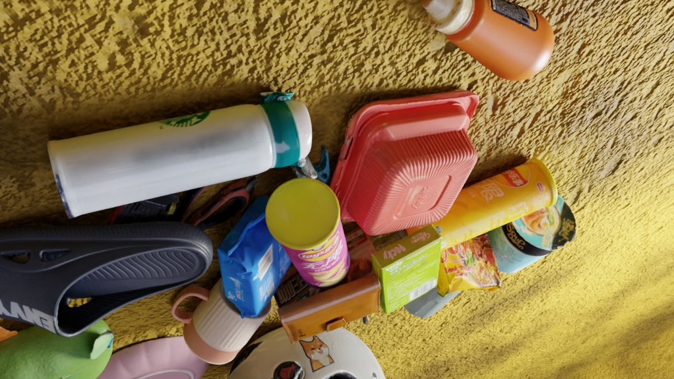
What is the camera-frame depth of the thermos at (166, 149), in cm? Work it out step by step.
Edges: (54, 176), (312, 133)
True span parallel to the image plane ≈ 23.2 cm
Span in pixels = sqrt((312 - 54)^2 + (176 - 133)^2) = 262 px
Focal length ≈ 610 px
Distance from the camera = focal length * true span / span in pixels = 610 * 23.2 / 262 = 54.0 cm
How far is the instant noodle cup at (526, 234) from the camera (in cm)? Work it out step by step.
Edges: (495, 256), (574, 215)
True span parallel to the image plane ≈ 13.7 cm
Span in pixels = sqrt((574 - 495)^2 + (256 - 215)^2) = 89 px
Distance from the camera = focal length * true span / span in pixels = 610 * 13.7 / 89 = 93.9 cm
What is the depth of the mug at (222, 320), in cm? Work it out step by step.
Edges: (267, 303), (224, 363)
True span parallel to the image plane ≈ 9.8 cm
Span in pixels = sqrt((267 - 224)^2 + (363 - 303)^2) = 74 px
Distance from the camera = focal length * true span / span in pixels = 610 * 9.8 / 74 = 80.8 cm
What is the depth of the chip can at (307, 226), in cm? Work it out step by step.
Edges: (281, 184), (345, 277)
True span parallel to the image plane ≈ 12.4 cm
Span in pixels = sqrt((345 - 281)^2 + (277 - 184)^2) = 113 px
Distance from the camera = focal length * true span / span in pixels = 610 * 12.4 / 113 = 66.9 cm
